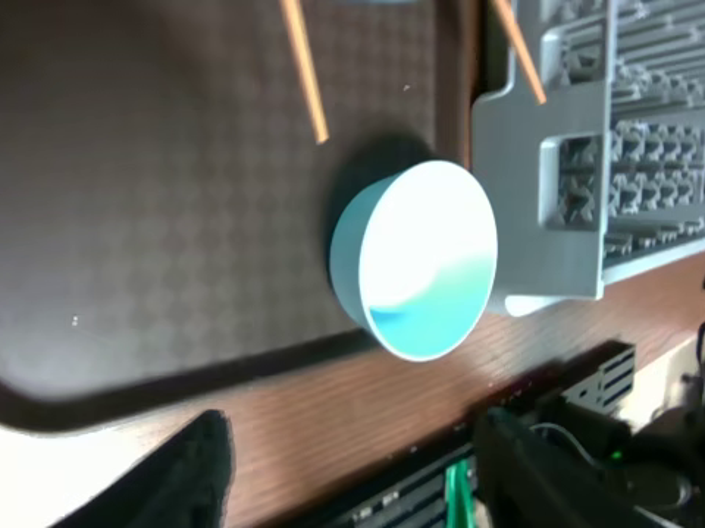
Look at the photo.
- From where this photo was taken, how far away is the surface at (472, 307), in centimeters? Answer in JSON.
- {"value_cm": 31.5}
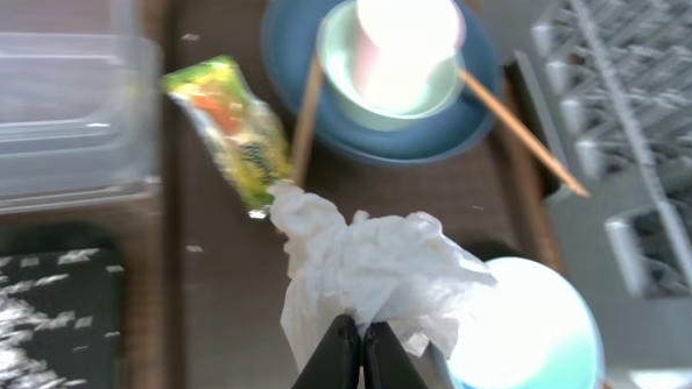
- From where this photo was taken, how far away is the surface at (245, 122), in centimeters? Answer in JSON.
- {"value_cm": 30.5}
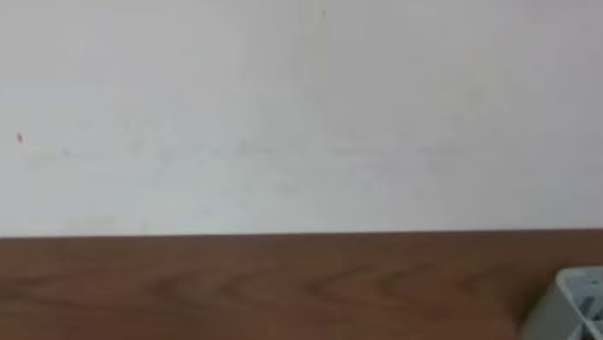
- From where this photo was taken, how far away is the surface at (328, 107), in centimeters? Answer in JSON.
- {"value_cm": 68.6}
